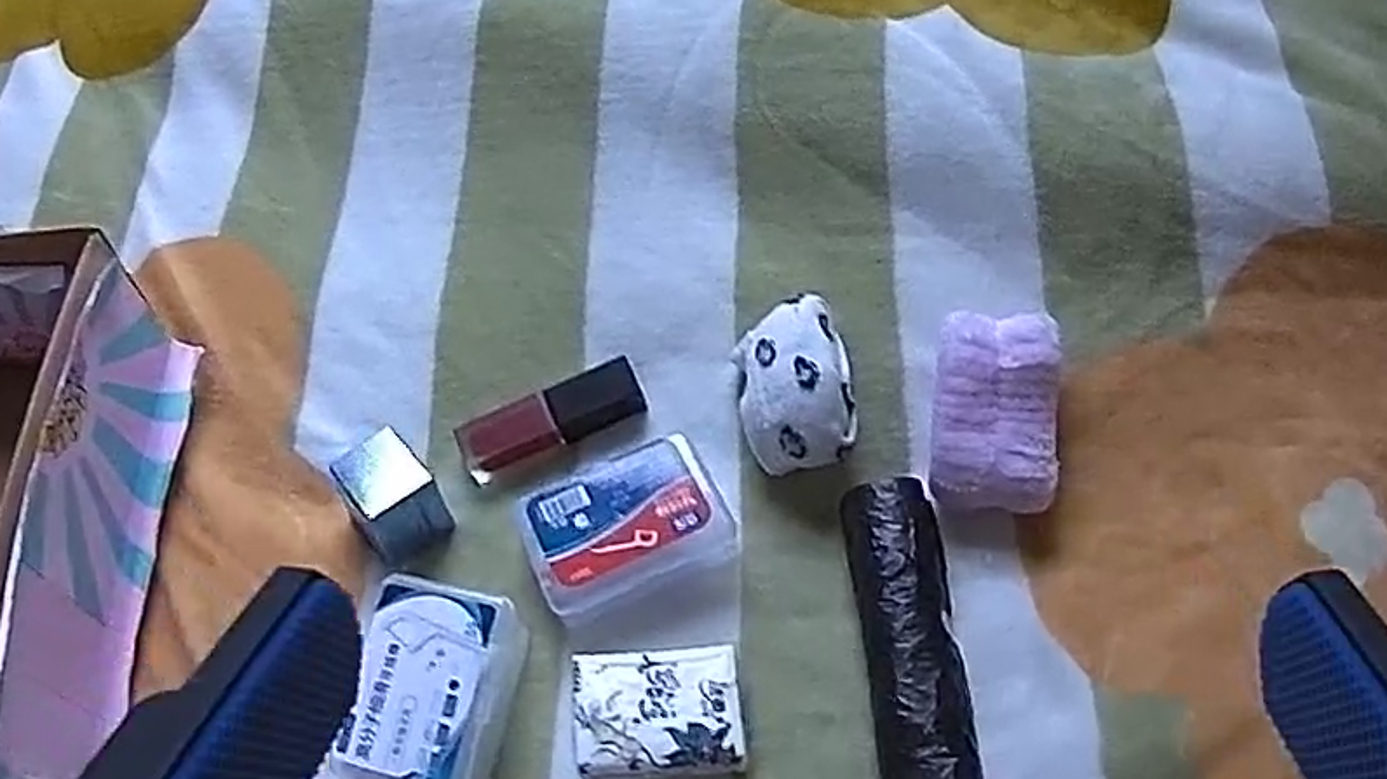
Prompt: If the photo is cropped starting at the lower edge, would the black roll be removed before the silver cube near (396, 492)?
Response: Yes.

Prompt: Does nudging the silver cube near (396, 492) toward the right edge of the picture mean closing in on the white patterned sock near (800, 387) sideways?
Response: Yes.

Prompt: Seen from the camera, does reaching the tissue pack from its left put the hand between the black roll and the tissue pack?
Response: No.

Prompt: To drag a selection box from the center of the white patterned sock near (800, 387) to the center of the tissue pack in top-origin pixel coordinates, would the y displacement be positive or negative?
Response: Positive.

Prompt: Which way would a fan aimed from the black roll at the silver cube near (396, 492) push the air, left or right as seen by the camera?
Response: Left.

